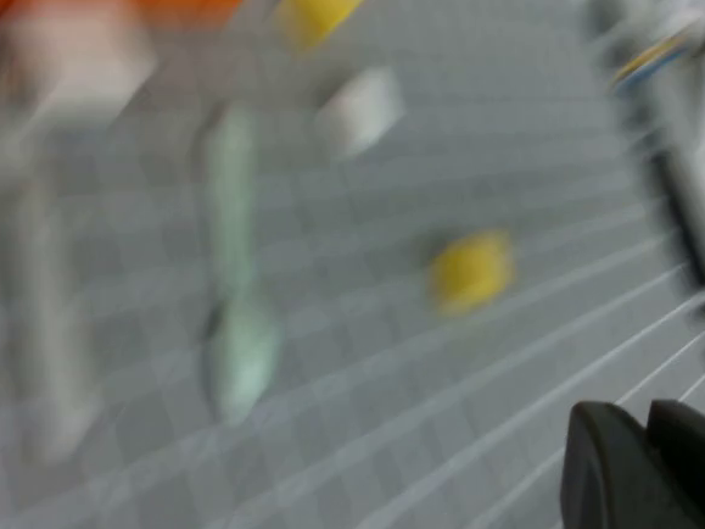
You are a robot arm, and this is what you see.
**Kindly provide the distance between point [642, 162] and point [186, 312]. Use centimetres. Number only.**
81.7

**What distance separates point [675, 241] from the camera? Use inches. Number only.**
39.0

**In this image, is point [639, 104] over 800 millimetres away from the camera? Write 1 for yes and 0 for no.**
1

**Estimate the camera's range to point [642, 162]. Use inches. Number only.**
40.7

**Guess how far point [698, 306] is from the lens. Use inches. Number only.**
37.3

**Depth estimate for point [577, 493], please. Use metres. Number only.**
0.105

